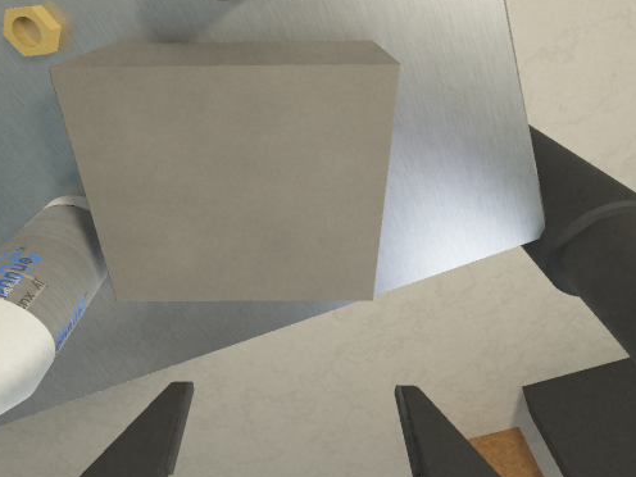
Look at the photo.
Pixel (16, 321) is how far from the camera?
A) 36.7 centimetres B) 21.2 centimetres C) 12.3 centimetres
B) 21.2 centimetres
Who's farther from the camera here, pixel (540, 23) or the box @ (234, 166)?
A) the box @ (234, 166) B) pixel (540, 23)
B) pixel (540, 23)
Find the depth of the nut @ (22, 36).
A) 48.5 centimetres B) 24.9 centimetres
B) 24.9 centimetres
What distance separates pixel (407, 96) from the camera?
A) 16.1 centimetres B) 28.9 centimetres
B) 28.9 centimetres
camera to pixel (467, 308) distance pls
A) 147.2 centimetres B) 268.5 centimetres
A) 147.2 centimetres
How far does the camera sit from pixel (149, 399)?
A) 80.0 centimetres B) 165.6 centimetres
B) 165.6 centimetres
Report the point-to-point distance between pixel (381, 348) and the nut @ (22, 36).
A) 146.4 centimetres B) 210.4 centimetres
A) 146.4 centimetres
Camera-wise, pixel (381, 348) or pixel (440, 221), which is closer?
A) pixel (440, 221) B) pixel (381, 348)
A) pixel (440, 221)
